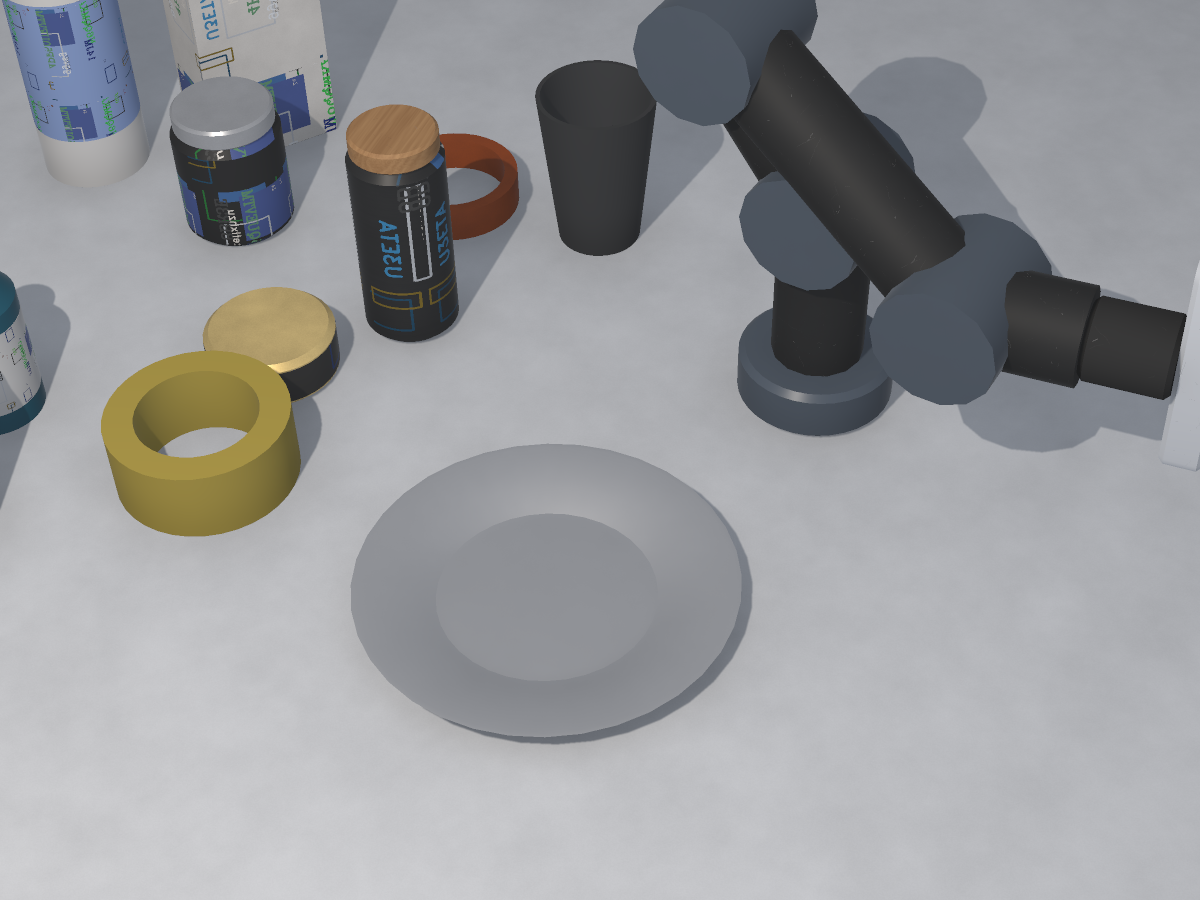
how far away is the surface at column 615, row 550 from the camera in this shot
As far as I can tell, the surface at column 615, row 550 is 1.154 m from the camera.

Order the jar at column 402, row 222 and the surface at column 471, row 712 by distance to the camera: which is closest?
Checking the jar at column 402, row 222 against the surface at column 471, row 712, the one with less depth is the surface at column 471, row 712.

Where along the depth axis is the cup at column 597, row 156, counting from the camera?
The camera depth at the cup at column 597, row 156 is 1.287 m.

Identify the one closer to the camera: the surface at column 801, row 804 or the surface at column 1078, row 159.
Looking at the surface at column 801, row 804 and the surface at column 1078, row 159, the camera sits closer to the surface at column 801, row 804.

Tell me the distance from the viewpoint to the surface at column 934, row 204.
Seen from the camera, the surface at column 934, row 204 lies at a depth of 1.085 m.

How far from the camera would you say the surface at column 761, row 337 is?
From the viewpoint of this photo, the surface at column 761, row 337 is 1.241 m away.

